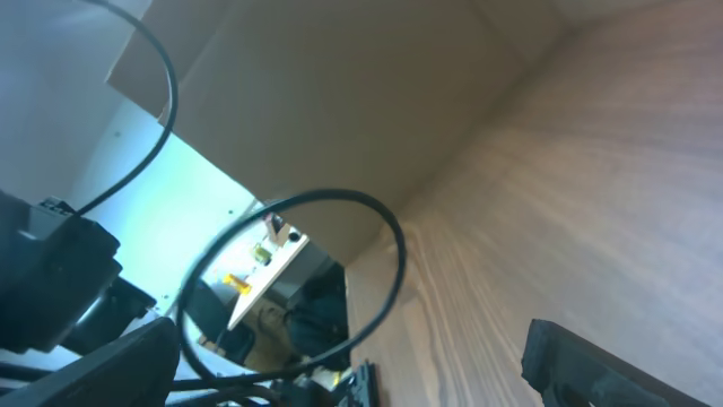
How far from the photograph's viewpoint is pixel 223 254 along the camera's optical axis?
2.545m

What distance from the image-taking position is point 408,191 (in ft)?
3.025

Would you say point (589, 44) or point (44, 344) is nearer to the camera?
point (44, 344)

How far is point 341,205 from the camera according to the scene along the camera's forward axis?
0.930m

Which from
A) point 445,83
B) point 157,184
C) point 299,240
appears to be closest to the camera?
point 445,83

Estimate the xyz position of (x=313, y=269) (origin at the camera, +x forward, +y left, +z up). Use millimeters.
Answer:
(2508, 303, -457)

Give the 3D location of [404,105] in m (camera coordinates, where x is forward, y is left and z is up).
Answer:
(0.855, -0.110, 0.226)

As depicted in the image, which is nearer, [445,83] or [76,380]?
[76,380]

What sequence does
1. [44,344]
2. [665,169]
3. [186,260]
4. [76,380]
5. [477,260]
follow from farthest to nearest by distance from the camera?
[186,260], [477,260], [665,169], [44,344], [76,380]

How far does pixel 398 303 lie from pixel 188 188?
7.249ft

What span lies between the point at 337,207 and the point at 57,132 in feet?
7.718

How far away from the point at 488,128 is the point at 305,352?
184.9 cm

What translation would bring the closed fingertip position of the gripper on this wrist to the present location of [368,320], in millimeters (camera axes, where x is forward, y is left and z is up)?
(617, -22, -194)

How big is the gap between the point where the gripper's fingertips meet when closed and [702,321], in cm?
34.1

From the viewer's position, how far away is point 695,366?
0.275 meters

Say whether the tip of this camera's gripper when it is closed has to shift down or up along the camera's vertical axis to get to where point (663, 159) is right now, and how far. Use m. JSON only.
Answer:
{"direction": "up", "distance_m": 0.083}

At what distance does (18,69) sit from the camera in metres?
2.174

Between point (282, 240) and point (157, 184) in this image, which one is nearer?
point (282, 240)

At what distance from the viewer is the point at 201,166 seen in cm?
244.1

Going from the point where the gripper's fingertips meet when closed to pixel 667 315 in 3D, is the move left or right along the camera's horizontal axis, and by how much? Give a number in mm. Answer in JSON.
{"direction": "right", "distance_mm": 265}

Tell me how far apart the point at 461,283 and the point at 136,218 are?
2.619 m

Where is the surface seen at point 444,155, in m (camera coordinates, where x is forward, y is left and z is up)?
(0.892, -0.211, 0.115)

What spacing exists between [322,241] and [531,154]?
1.796 feet

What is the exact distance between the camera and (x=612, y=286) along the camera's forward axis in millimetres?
364

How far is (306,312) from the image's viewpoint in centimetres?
223.6

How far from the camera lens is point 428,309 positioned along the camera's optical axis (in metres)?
0.580

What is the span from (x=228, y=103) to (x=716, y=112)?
84.6 centimetres
